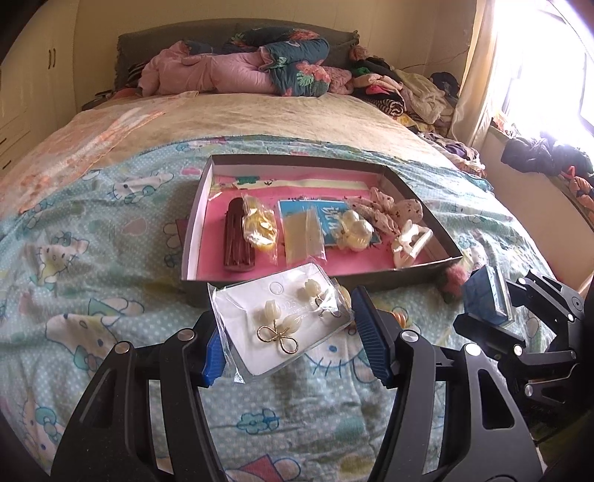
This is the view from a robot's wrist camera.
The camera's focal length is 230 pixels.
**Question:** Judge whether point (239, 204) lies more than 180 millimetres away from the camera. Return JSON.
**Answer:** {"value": true}

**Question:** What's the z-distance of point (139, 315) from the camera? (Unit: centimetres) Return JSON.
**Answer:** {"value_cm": 14.0}

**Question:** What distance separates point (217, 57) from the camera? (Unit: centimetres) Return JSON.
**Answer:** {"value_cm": 84.6}

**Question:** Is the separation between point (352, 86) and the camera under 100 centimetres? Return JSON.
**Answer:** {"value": false}

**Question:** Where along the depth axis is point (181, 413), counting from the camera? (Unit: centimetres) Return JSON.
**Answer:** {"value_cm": 4.2}

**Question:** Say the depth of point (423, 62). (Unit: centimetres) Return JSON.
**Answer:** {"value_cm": 162.0}

